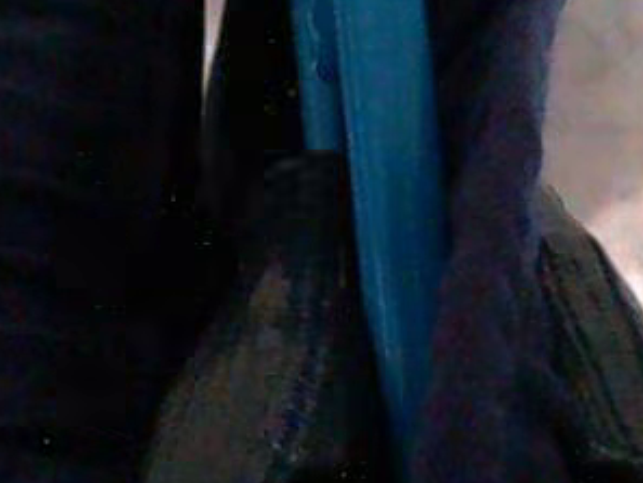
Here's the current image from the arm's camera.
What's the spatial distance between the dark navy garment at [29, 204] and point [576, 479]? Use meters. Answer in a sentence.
The distance from the dark navy garment at [29, 204] to point [576, 479] is 0.08 meters.
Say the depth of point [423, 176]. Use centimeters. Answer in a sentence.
The z-distance from the camera to point [423, 176] is 7 centimeters.
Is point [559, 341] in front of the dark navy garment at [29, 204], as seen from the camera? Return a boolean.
True
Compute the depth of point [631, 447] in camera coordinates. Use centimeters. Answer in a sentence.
Relative to the camera, point [631, 447] sits at a depth of 6 centimeters.
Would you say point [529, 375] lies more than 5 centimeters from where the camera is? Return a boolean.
True
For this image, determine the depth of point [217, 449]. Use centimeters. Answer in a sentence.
The z-distance from the camera to point [217, 449] is 6 centimeters.
